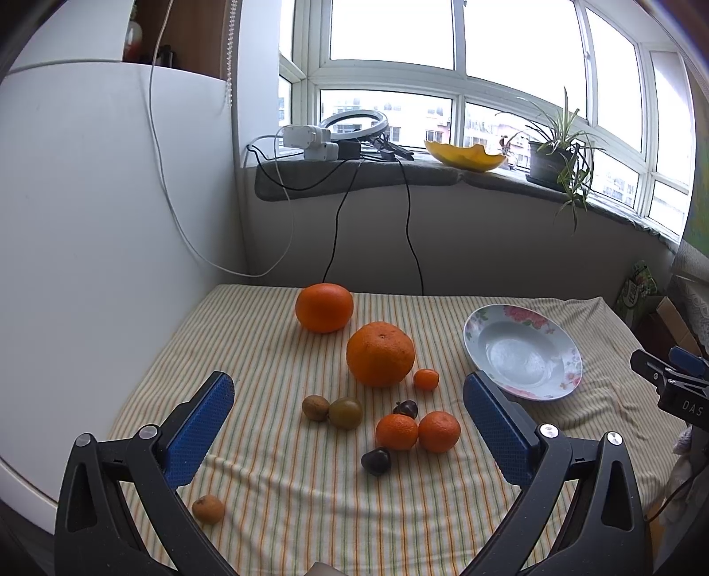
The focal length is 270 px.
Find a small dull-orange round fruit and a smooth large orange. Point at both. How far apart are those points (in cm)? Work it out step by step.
Small dull-orange round fruit: at (207, 508), depth ≈ 14.2 cm
Smooth large orange: at (324, 307), depth ≈ 33.8 cm
Difference in the image plane ≈ 17.2 cm
Depth difference = 33.8 - 14.2 = 19.6 cm
Distance = √(difference in the image plane² + depth difference²) = √(17.2² + 19.6²) = 26.1 cm
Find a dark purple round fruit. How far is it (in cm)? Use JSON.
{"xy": [375, 461], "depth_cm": 19.3}
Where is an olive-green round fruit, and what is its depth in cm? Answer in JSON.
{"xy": [344, 413], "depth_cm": 23.2}
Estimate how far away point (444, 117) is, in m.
1.063
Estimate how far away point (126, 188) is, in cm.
22.7
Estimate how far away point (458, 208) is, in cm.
52.4
